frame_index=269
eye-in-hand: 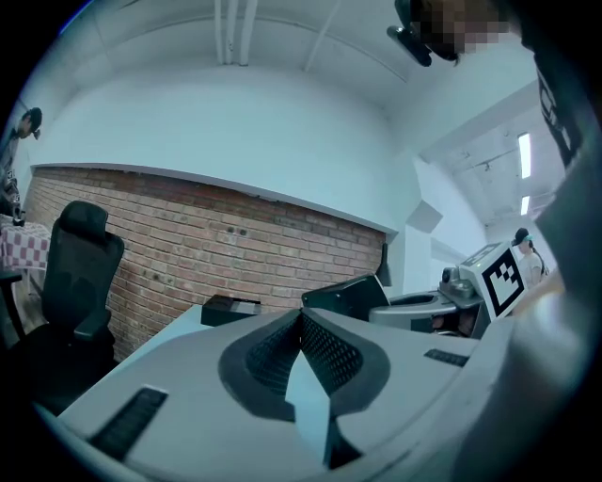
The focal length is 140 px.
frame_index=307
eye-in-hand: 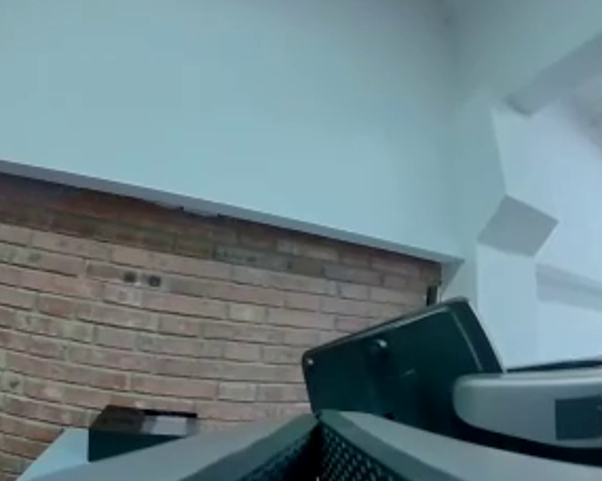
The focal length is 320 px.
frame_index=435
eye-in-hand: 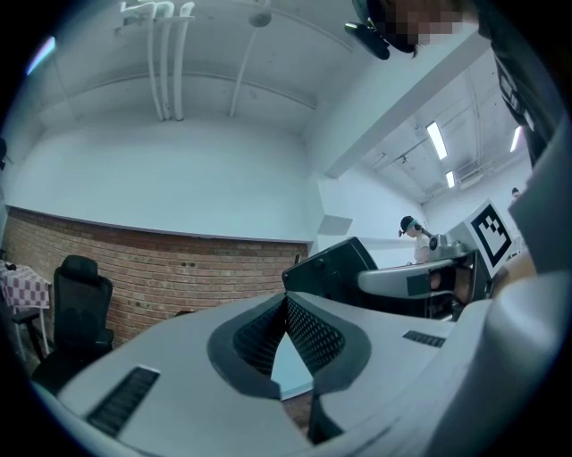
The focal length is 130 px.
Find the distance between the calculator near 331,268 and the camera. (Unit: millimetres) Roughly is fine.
166 mm
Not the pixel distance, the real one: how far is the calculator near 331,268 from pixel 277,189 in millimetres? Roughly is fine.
1210 mm
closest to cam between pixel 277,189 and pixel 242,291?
Pixel 242,291
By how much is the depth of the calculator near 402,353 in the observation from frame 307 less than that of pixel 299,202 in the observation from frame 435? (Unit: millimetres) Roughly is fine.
1188 mm
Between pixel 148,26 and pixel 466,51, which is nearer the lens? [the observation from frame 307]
Pixel 148,26
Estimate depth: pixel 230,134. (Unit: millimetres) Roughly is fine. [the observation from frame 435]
1295 mm
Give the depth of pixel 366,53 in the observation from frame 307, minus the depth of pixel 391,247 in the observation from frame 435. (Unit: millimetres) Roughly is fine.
-942 mm
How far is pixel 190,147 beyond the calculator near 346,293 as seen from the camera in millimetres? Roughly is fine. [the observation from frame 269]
399 mm
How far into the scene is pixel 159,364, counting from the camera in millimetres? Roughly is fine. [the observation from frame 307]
794 mm
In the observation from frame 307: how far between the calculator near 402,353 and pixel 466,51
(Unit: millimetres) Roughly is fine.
1803 mm
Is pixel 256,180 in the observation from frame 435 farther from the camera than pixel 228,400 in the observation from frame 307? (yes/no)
Yes
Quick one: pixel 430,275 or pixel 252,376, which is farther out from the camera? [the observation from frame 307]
Pixel 430,275
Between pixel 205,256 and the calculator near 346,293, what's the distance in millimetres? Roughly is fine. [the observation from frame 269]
740 mm
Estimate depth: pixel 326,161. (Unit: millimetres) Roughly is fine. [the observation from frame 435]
1355 mm
